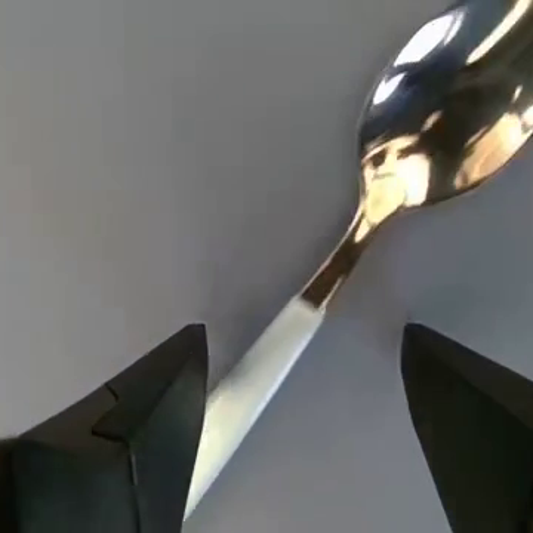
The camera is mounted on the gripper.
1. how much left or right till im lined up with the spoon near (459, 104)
Right by 2.8 cm
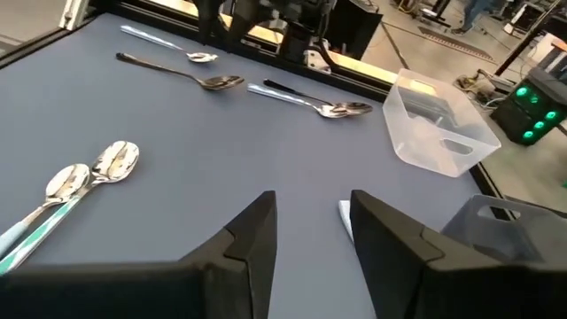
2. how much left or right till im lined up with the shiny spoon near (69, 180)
Left by 21.5 cm
